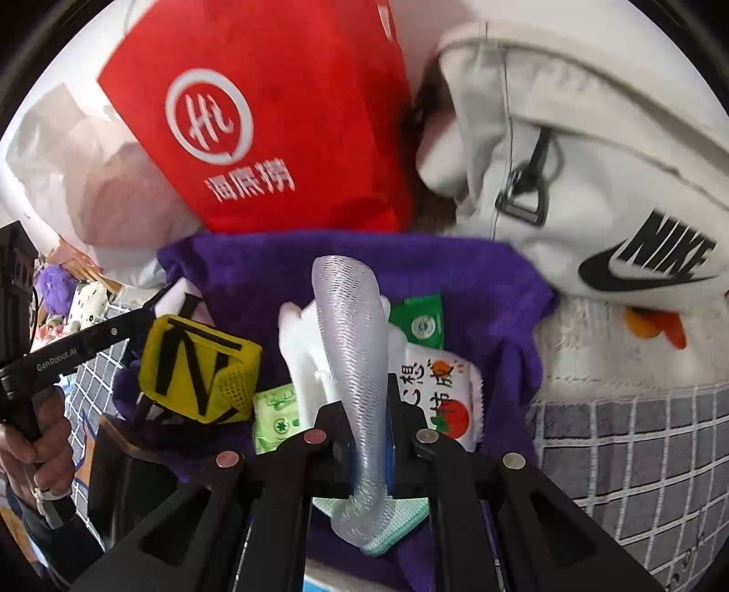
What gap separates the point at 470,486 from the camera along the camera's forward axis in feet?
0.182

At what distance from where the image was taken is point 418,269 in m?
0.197

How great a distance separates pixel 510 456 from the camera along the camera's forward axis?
0.065 meters

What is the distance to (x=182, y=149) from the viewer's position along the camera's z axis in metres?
0.167

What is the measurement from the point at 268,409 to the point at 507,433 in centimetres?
13.7

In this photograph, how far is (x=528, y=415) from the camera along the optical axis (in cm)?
14.5

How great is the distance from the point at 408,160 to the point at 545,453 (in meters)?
0.225

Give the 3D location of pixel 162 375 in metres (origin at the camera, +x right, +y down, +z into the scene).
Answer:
(-0.164, 0.052, 0.173)

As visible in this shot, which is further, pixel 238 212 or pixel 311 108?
pixel 238 212

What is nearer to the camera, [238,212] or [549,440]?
[549,440]

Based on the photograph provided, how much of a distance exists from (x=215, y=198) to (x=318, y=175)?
0.389 feet

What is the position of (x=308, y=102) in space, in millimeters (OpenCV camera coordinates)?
(-36, -120, 127)

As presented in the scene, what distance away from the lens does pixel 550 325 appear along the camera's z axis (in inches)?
6.77

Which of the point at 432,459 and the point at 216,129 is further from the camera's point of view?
the point at 216,129

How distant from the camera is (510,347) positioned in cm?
13.7

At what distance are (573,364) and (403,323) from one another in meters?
0.125

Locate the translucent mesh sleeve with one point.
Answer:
(351, 328)

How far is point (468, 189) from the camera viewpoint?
17.6cm
